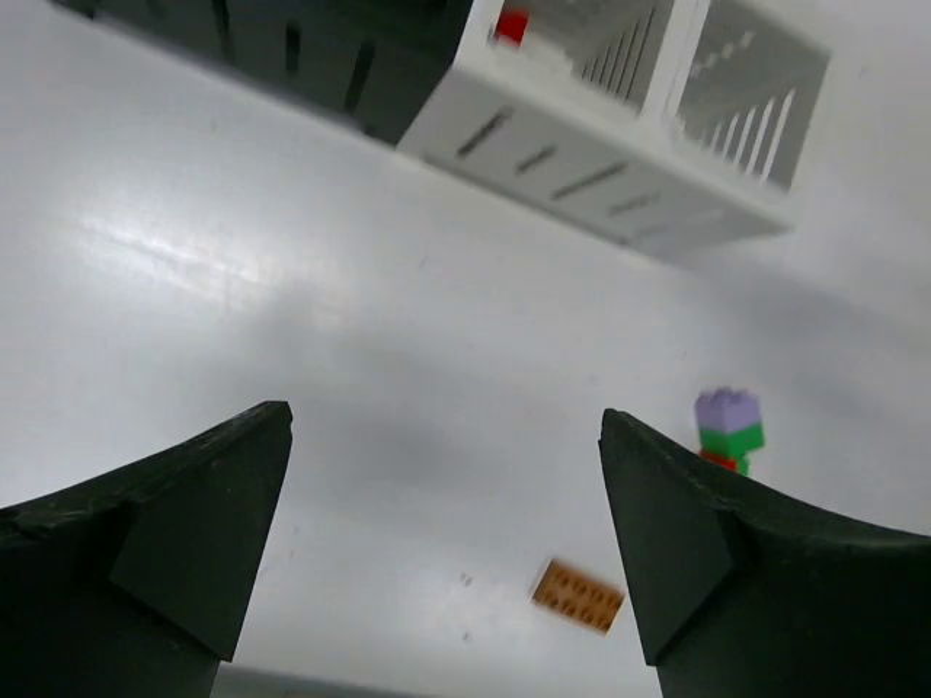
how far forward along the gripper's axis is the white containers at (x=626, y=138) relative to the finger tips 15 centimetres.
How far is the red lego at (x=511, y=25) beyond where the jaws currently end, along the gripper axis? Approx. 27 centimetres.
Quick one: depth of the black container at (x=291, y=44)? About 25 centimetres.
